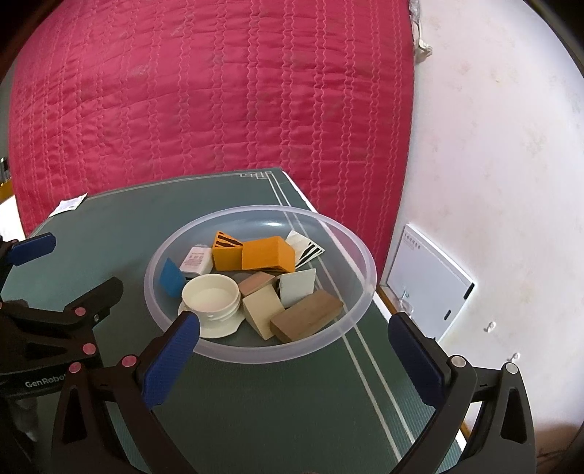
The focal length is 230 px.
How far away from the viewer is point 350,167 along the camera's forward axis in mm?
711

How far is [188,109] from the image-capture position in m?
0.50

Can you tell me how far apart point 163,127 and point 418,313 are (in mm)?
1119

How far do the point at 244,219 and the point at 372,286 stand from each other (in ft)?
0.62

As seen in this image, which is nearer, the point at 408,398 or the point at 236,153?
the point at 408,398

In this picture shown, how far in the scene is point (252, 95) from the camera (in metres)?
0.53

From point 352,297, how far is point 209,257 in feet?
0.50

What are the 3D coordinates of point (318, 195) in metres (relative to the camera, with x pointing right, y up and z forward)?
(0.086, 0.171, 0.733)

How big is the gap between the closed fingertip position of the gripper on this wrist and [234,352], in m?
0.05

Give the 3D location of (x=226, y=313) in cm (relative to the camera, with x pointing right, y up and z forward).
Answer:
(-5.2, -5.2, 16.7)

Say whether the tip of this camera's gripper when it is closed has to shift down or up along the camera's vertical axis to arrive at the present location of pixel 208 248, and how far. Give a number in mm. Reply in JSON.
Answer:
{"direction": "up", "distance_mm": 34}

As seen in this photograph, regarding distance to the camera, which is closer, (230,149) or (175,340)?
(175,340)

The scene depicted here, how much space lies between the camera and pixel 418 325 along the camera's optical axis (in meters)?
0.78

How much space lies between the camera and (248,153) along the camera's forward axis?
618 mm

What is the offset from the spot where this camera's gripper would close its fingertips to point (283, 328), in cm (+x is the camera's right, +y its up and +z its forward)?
(-0.8, -2.5, 3.2)

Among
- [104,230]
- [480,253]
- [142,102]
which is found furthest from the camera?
[480,253]

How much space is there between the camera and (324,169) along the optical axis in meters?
0.69

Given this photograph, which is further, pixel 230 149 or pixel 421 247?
pixel 421 247

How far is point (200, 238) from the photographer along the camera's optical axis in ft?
0.87

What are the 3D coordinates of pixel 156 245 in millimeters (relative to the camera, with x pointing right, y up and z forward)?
(-196, 1, 281)

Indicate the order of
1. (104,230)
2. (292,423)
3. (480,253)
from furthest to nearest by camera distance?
(480,253) > (104,230) > (292,423)

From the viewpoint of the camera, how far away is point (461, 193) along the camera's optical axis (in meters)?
0.55

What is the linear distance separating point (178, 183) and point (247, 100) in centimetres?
30.4

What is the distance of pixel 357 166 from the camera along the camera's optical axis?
71.4 centimetres

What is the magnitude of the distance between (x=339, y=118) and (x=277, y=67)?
0.25 meters

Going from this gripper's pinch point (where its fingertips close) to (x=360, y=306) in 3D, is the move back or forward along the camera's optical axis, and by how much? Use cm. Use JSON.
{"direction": "forward", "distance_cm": 3.4}

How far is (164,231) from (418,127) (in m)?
0.87
